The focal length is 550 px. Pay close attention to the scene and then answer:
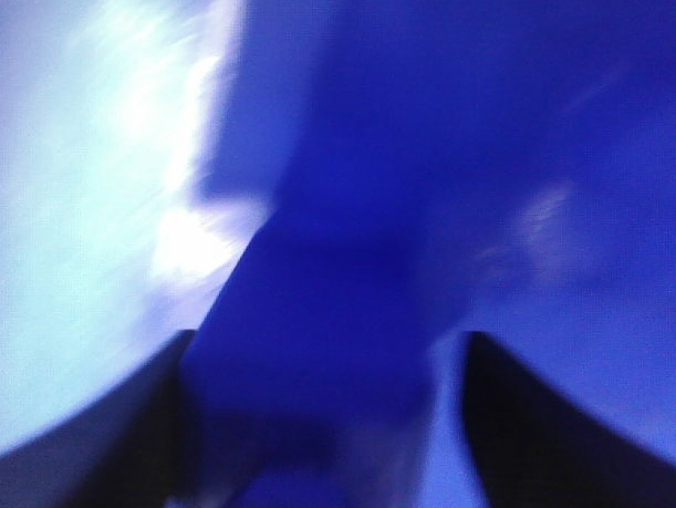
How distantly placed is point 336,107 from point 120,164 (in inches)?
2.70

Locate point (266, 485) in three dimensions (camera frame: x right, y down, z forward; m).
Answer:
(-0.011, 0.037, 0.088)

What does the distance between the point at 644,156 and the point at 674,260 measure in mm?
34

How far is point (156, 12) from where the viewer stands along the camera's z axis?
0.151 m

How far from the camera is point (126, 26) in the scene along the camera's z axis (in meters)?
0.154

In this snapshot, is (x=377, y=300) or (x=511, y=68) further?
(x=511, y=68)

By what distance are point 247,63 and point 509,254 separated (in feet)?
0.314

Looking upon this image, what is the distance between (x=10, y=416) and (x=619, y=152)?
21.4 centimetres

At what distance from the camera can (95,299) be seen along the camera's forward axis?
180 millimetres

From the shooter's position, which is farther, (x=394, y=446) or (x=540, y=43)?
(x=540, y=43)

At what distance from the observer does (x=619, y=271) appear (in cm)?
16.7

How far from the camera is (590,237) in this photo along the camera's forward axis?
0.164 metres

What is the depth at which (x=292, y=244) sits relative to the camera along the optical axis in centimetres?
16.4

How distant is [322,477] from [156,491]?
0.027 metres

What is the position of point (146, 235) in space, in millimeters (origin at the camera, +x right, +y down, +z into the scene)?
(-60, -6, 172)

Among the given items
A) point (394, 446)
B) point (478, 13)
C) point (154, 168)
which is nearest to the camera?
point (394, 446)

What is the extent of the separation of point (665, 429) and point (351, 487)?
0.142 meters

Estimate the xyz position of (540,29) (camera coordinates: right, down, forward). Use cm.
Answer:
(5.4, -6.0, 14.5)

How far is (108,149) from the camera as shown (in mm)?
165

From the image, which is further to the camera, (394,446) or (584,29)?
(584,29)

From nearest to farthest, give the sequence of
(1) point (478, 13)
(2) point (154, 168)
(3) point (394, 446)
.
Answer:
(3) point (394, 446) < (1) point (478, 13) < (2) point (154, 168)

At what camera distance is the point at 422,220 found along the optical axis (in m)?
0.165

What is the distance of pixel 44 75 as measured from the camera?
0.524 ft
